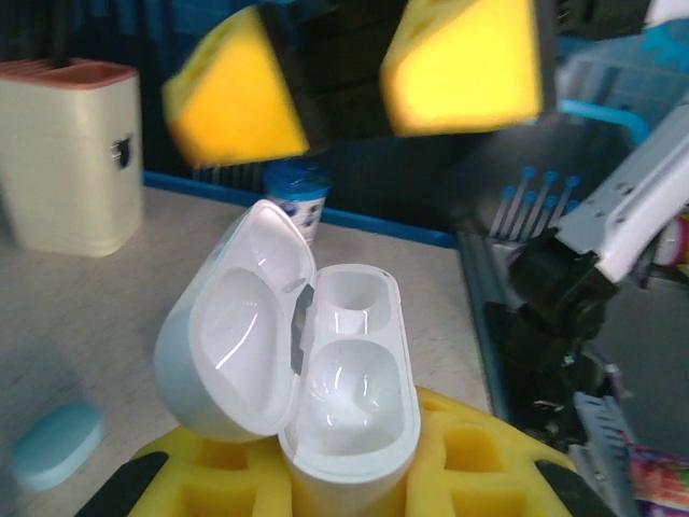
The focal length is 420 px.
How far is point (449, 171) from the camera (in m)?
0.690
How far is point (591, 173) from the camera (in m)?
0.663
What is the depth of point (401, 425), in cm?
6.1
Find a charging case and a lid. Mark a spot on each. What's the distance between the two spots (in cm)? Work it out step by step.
Charging case: at (273, 345), depth: about 6.8 cm
Lid: at (228, 347), depth: about 5.8 cm
Gap across the image: about 0.5 cm
Depth gap = 6.8 - 5.8 = 1.0 cm
Distance = sqrt(gap across the image^2 + depth gap^2) = sqrt(0.5^2 + 1.0^2) = 1.1 cm
